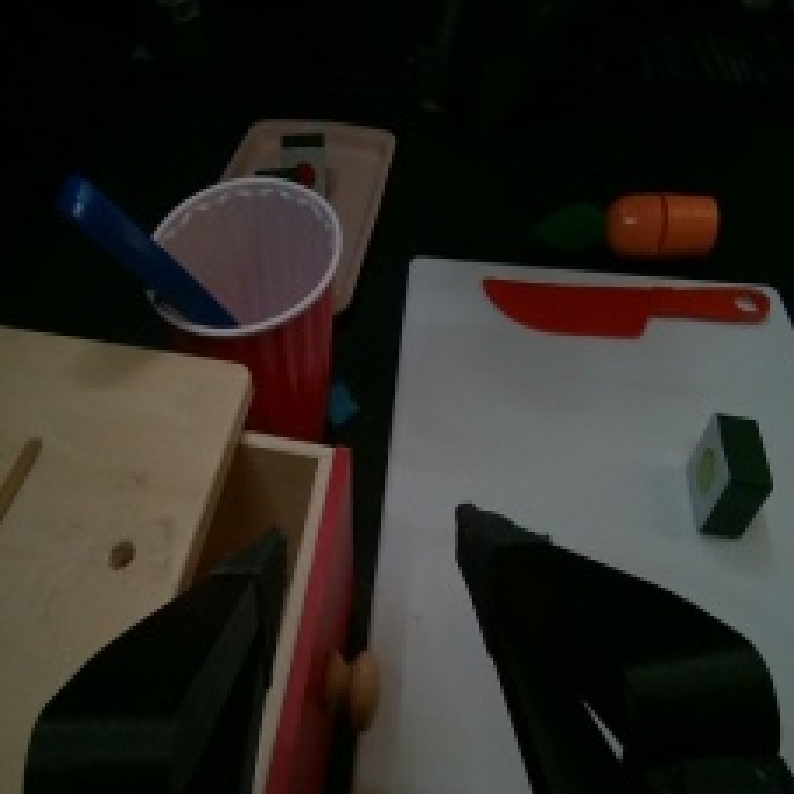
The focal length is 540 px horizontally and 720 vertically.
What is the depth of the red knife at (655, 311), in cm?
35.3
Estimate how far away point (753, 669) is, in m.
0.07
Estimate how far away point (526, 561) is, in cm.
10.8
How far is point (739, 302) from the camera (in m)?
0.36
